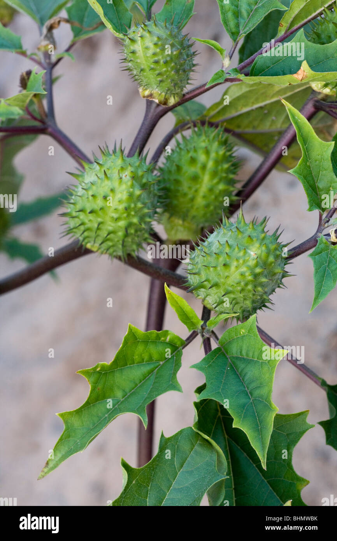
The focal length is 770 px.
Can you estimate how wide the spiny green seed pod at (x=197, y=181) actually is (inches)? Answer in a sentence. I'd say 1.3 inches.
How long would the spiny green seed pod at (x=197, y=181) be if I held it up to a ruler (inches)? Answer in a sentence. It's about 1.9 inches long.
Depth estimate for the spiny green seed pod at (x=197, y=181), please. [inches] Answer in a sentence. Its depth is about 12.1 inches.
